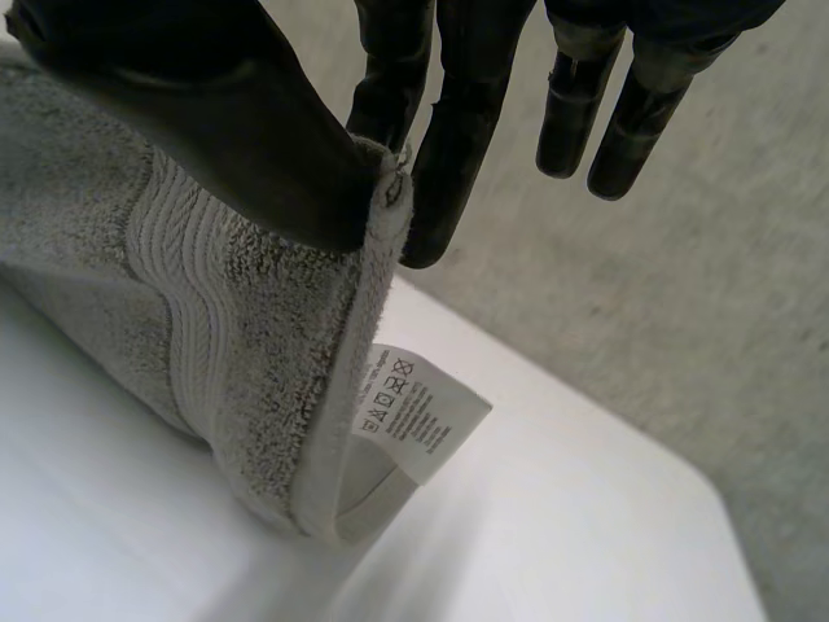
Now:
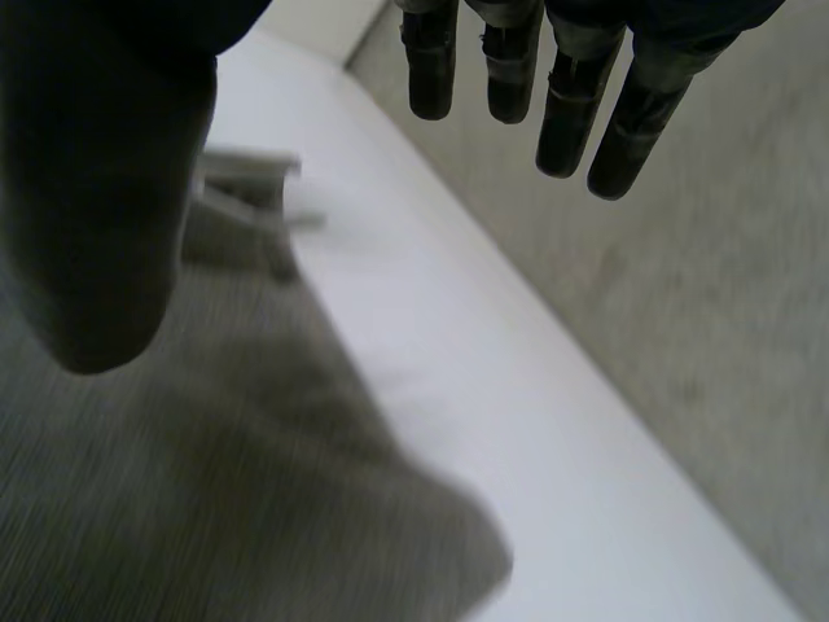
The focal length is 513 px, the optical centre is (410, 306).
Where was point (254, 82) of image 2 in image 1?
out of view
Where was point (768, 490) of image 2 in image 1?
[533, 308]
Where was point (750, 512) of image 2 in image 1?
[527, 332]
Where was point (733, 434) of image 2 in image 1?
[495, 275]
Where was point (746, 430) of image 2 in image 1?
[502, 267]
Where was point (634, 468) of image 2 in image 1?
[419, 328]
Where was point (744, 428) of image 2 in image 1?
[500, 266]
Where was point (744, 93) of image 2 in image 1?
out of view
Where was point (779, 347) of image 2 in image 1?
[500, 190]
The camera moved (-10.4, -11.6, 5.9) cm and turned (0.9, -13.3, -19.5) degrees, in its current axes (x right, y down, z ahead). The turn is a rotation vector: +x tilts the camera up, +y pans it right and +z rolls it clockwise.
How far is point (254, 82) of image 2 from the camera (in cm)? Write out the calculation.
Same point in image 1: out of view, so can't triangulate
Depth by eye ≈ 64.7 cm
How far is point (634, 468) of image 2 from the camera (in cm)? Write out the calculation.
Same point in image 1: (419, 328)
Lens distortion: small
Corrected for the turn = (419, 328) rotated by (-0.9, 13.3, 19.5) degrees = (529, 359)
Shift in y = 359 - 468 = -109 px
Pixels from centre = 359 - 306 = 53 px
Depth = (focal length · move down - pixels from centre · move ahead) / shift = (513 · (-11.6) - 53 · 5.9) / (-109) = (-5950.8 - 312.7) / (-109) = -6263.5 / (-109) = 57.5 cm
